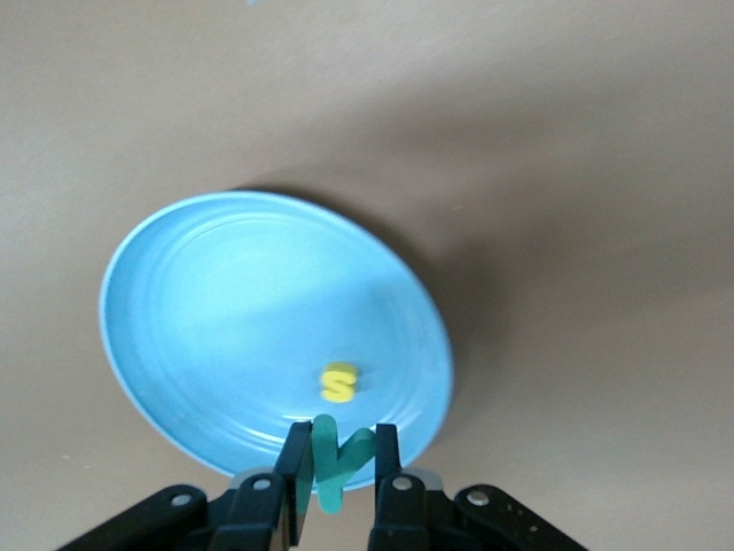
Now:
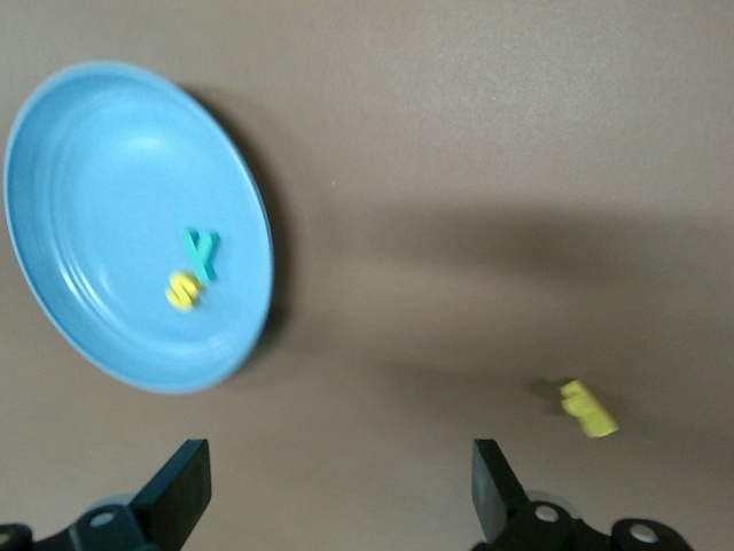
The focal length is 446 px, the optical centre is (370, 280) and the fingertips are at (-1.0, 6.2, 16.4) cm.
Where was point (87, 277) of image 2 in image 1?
[233, 417]
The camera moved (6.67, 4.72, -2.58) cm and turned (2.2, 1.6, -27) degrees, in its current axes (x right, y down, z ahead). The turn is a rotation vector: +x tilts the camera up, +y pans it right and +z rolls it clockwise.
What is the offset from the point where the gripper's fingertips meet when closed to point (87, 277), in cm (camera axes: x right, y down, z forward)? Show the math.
Match in image 1: (233, 417)
Lens distortion: small
With the camera's turn undone = (233, 417) rotated by (-2.2, -1.6, 27) degrees = (166, 355)
Parallax in x = 166 - 87 = 79 px
Pixels from centre = 166 - 370 = -204 px
Depth = (focal length * move right - pixels from centre * move ahead) / parallax = (446 * 6.67 - (-204) * (-2.58)) / 79 = (2974.82 - 526.32) / 79 = 2448.5 / 79 = 31.0 cm
Right of the camera ~ -19.9 cm
Down from the camera ~ -0.2 cm
Offset = (right, down, depth) - fingertips = (-19.9, -0.2, 31.0) - (-1.0, 6.2, 16.4) = (-18.9, -6.4, 14.6) cm
Between the fingers? no
